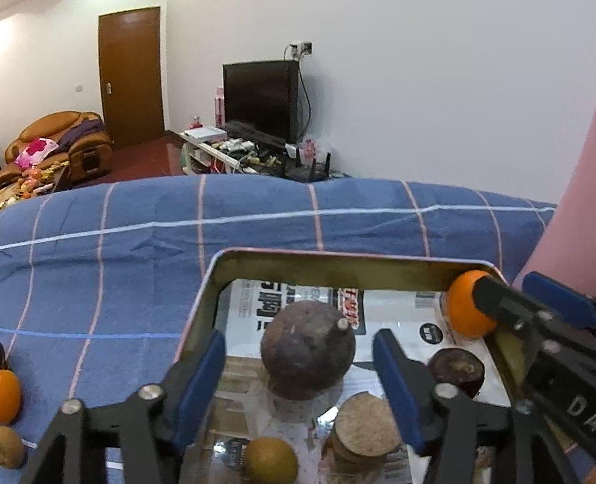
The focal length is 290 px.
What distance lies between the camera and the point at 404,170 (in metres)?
1.120

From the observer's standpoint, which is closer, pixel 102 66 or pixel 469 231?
pixel 469 231

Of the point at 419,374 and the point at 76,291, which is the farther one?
the point at 76,291

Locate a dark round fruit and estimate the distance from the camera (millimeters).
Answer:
(308,350), 125 millimeters

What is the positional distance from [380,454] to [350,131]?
1.357m

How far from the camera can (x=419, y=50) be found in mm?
860

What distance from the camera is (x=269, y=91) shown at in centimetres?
141.8

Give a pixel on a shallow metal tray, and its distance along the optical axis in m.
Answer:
(211,290), 0.164 m

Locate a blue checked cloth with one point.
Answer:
(117,268)

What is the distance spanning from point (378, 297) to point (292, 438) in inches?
4.62

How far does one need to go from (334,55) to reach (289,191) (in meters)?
1.302

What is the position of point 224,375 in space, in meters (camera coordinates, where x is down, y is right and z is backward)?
(0.078, -0.043, -0.153)

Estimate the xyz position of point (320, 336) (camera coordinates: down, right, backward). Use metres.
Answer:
(0.044, 0.011, -0.129)

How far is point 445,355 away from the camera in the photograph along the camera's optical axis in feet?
0.476

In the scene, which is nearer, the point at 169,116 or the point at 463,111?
the point at 463,111

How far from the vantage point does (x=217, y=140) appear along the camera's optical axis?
1839mm

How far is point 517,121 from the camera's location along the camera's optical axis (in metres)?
0.675

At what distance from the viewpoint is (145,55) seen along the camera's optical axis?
302.5 centimetres

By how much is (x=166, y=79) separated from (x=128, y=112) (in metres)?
0.714

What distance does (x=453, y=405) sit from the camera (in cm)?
6.2
